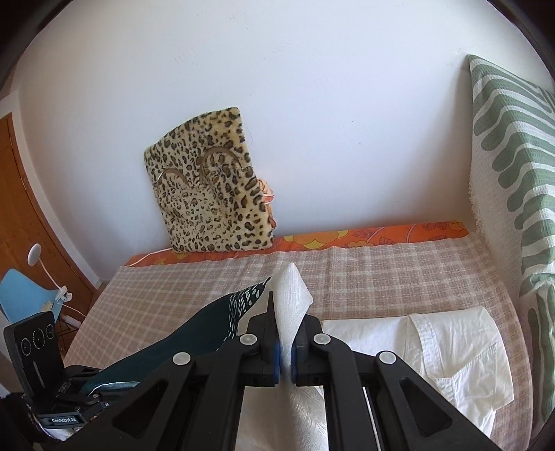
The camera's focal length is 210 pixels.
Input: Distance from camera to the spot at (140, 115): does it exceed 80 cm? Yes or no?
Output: No
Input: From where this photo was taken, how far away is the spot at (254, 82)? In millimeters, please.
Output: Maybe 369 mm.
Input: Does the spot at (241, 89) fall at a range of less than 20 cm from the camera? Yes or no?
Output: No
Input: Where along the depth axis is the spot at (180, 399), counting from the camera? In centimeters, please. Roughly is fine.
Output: The camera is 5 cm from the spot at (180, 399).
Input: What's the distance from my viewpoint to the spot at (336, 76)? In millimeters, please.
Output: Maybe 332 mm.
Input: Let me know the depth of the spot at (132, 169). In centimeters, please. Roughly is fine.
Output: Approximately 58 cm.
